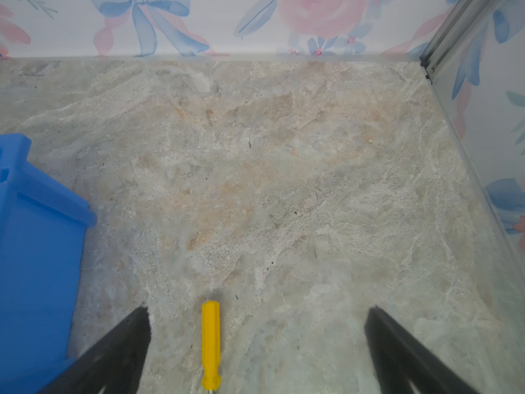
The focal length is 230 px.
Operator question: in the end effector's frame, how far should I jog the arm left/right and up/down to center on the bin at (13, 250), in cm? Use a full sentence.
To center the bin at (13, 250) on the tool axis, the gripper moves 18.3 centimeters left and 2.8 centimeters down.
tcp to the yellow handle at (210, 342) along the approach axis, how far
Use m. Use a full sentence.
The approach-axis offset between the TCP and the yellow handle at (210, 342) is 0.074 meters.
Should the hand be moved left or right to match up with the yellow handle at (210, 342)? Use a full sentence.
Aligning the TCP with the yellow handle at (210, 342) requires a shift to the left.
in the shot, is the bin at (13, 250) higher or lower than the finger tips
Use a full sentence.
In the shot, the bin at (13, 250) appears higher than the finger tips.
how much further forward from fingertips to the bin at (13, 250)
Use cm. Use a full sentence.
In the gripper's forward direction, the gap from the tips to the bin at (13, 250) measures 7.4 centimeters.
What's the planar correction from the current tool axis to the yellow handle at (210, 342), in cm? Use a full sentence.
To center the yellow handle at (210, 342) on the tool axis, the gripper moves 4.6 centimeters left and 13.5 centimeters down.
